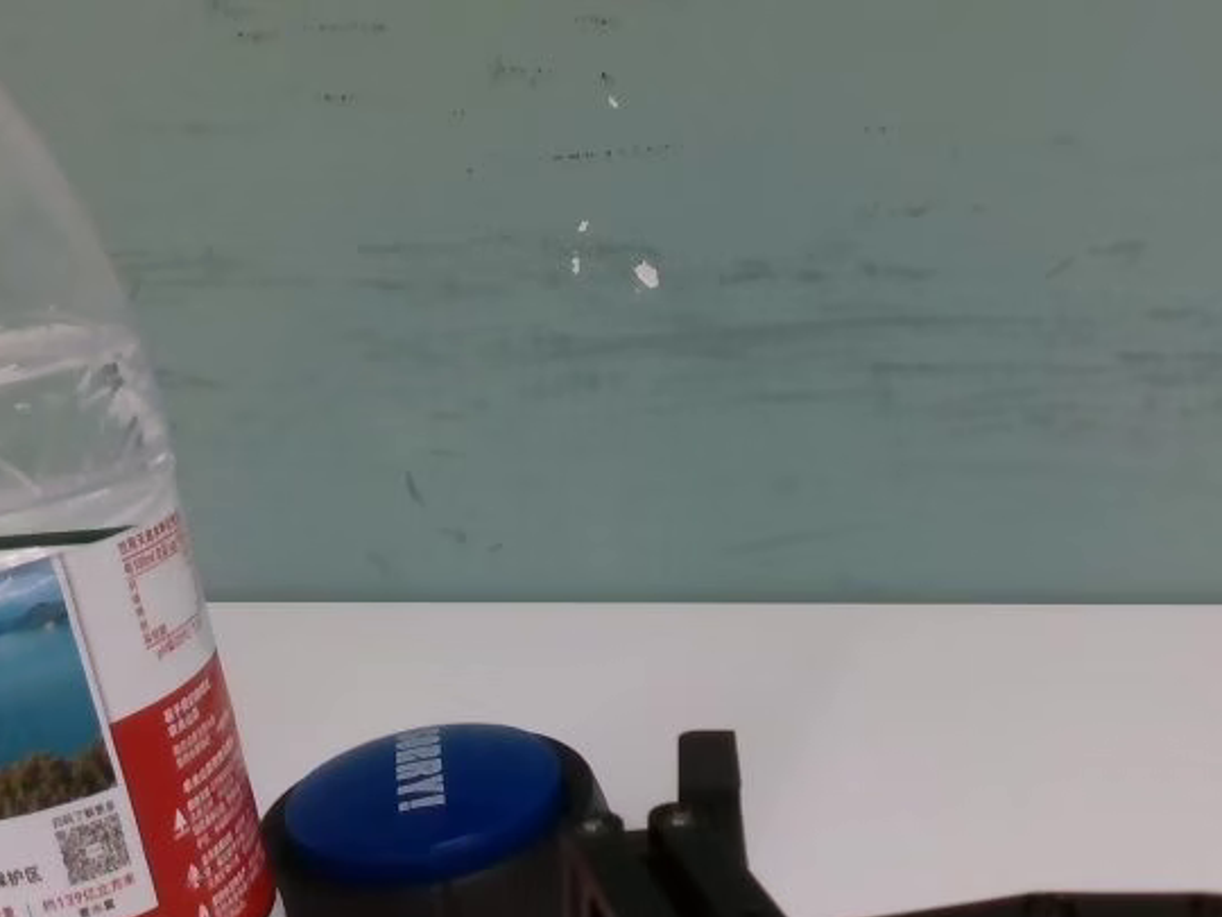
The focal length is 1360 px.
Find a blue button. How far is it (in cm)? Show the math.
Pixel: (424, 804)
Opposite edges: (291, 839), (563, 771)
Span in pixels = sqrt((563 - 291)^2 + (839 - 771)^2) = 280 px
Real span: about 6.2 cm
Depth = focal length * real span / span in pixels = 1360 * 6.2 / 280 = 30.1 cm
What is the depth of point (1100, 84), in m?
0.427
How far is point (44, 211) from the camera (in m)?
0.231
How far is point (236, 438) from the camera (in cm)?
55.6
